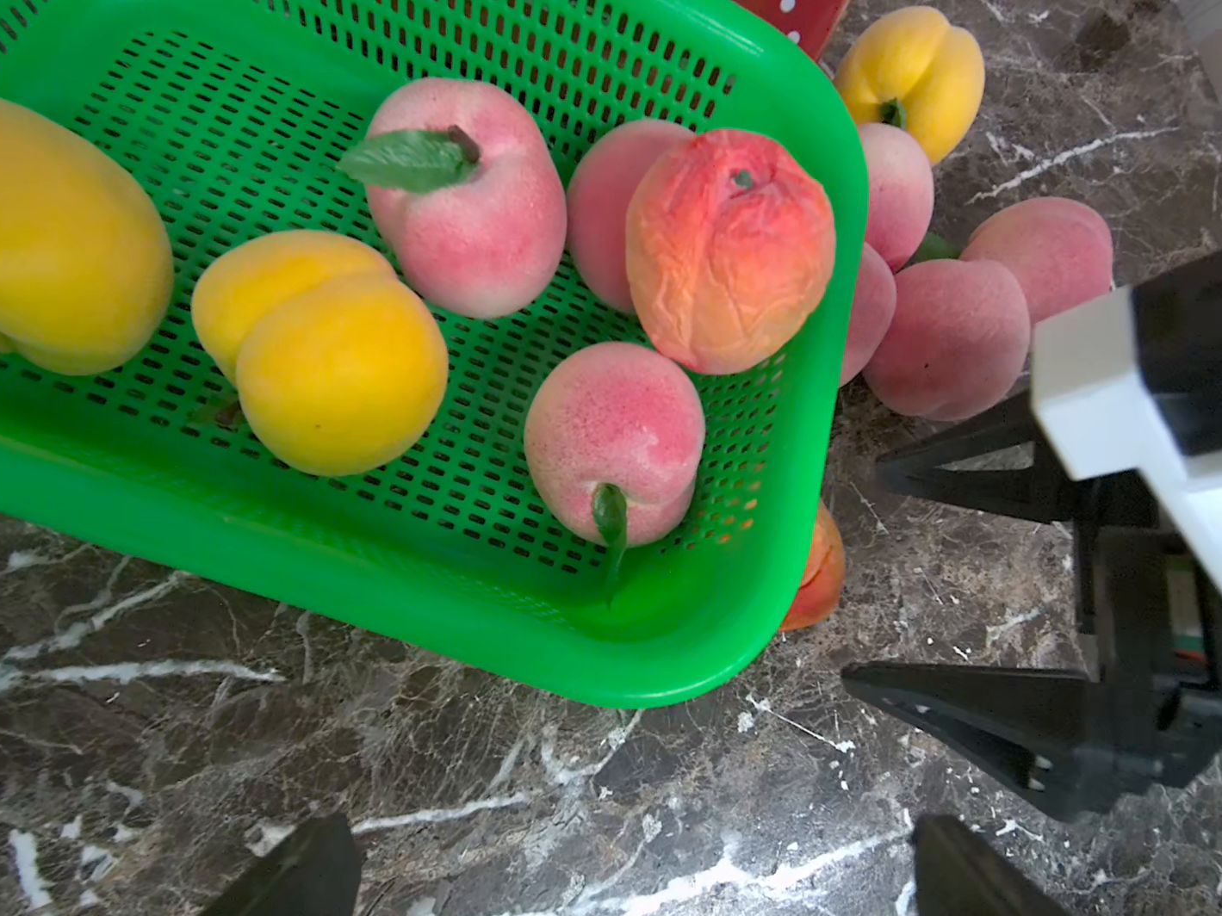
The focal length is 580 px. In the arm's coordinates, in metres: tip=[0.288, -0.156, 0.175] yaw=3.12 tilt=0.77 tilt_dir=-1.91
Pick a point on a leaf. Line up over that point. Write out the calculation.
Leaf: pixel (415, 159)
Spot straight below the gripper: (519, 738)
Offset right in the image: about -0.054 m
Offset up in the image: about 0.191 m
Image right, in the arm's axes = (cos(yaw), sin(yaw)) = (cos(3.12), sin(3.12)) = (-1.000, 0.022)
Image up, in the arm's axes = (-sin(yaw), cos(yaw)) = (-0.022, -1.000)
Move = offset right * image right + offset up * image up = -0.054 * (-1.000, 0.022) + 0.191 * (-0.022, -1.000) = (0.050, -0.192) m
New position = tip + move = (0.288, -0.156) + (0.050, -0.192) = (0.338, -0.348) m
Distance to move = sqrt(0.050^2 + (-0.192)^2) = 0.198 m
Lined up before moving (within 0.02 m)? 0.198 >= 0.02, so no
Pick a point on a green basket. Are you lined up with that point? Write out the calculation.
Green basket: pixel (226, 95)
Spot straight below the gripper: (519, 738)
Offset right in the image: about -0.148 m
Offset up in the image: about 0.269 m
Image right, in the arm's axes = (cos(yaw), sin(yaw)) = (cos(3.12), sin(3.12)) = (-1.000, 0.022)
Image up, in the arm's axes = (-sin(yaw), cos(yaw)) = (-0.022, -1.000)
Move = offset right * image right + offset up * image up = -0.148 * (-1.000, 0.022) + 0.269 * (-0.022, -1.000) = (0.142, -0.272) m
New position = tip + move = (0.288, -0.156) + (0.142, -0.272) = (0.430, -0.428) m
Distance to move = sqrt(0.142^2 + (-0.272)^2) = 0.307 m
Lined up (within 0.02 m)? 0.307 >= 0.02, so no
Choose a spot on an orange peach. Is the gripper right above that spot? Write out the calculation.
Orange peach: pixel (731, 234)
Spot straight below the gripper: (519, 738)
Offset right in the image: about 0.048 m
Offset up in the image: about 0.155 m
Image right, in the arm's axes = (cos(yaw), sin(yaw)) = (cos(3.12), sin(3.12)) = (-1.000, 0.022)
Image up, in the arm's axes = (-sin(yaw), cos(yaw)) = (-0.022, -1.000)
Move = offset right * image right + offset up * image up = 0.048 * (-1.000, 0.022) + 0.155 * (-0.022, -1.000) = (-0.051, -0.154) m
New position = tip + move = (0.288, -0.156) + (-0.051, -0.154) = (0.237, -0.310) m
Distance to move = sqrt((-0.051)^2 + (-0.154)^2) = 0.162 m
Lined up (within 0.02 m)? 0.162 >= 0.02, so no
